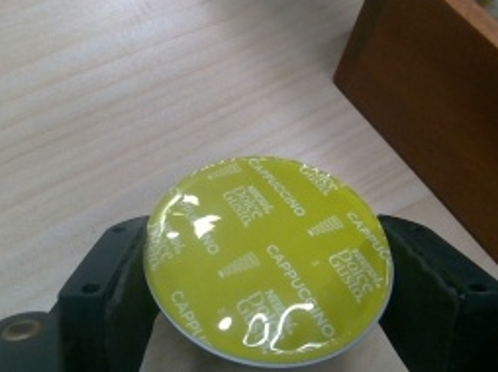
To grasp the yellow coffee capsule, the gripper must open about 5.0 cm.
